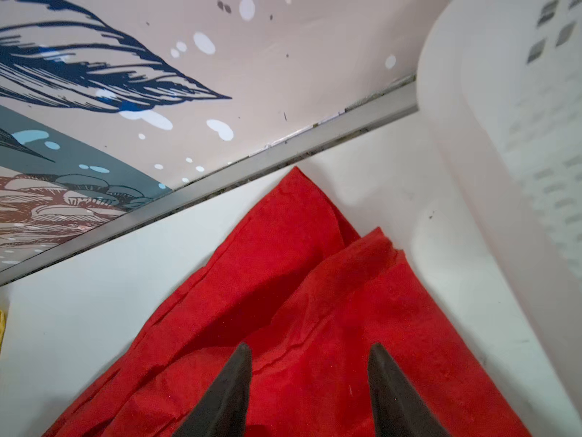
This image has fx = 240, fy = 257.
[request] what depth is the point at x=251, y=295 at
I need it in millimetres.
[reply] 205
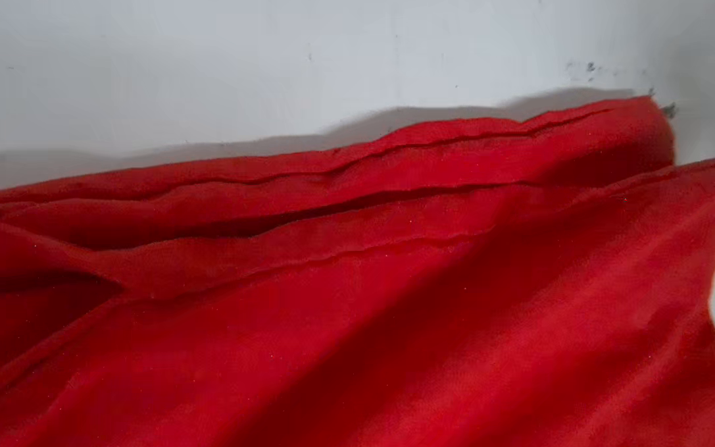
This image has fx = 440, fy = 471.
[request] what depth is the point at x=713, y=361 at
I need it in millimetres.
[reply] 288
